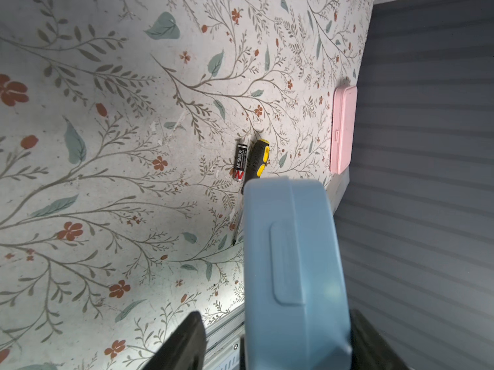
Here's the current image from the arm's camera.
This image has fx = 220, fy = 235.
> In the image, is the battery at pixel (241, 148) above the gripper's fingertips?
yes
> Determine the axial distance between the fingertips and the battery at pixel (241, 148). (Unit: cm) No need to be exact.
~22 centimetres
